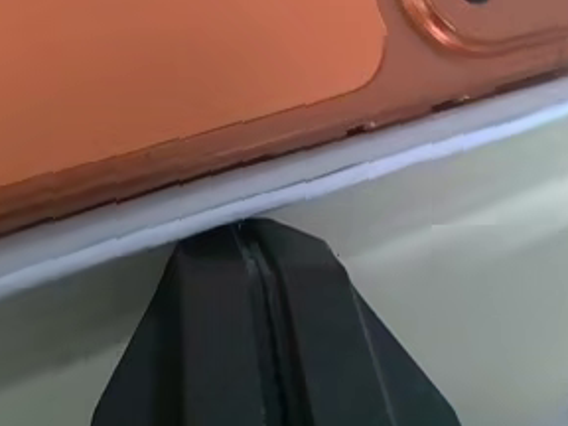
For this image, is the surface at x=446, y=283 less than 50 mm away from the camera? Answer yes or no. no
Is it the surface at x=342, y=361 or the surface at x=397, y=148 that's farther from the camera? the surface at x=397, y=148
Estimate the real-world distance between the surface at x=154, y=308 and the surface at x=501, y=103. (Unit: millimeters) 60 mm
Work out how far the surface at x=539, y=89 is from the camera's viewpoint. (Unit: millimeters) 115 mm
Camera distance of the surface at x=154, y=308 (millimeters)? 75 mm
